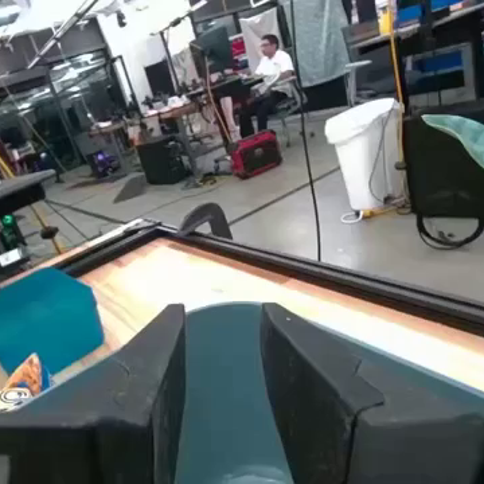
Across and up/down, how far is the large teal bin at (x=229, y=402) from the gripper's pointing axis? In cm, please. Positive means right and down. (1.6, 13.3)
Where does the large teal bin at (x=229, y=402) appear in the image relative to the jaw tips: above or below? below
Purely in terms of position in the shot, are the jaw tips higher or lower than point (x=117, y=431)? higher
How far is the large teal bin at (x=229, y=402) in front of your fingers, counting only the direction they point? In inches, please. 4.9
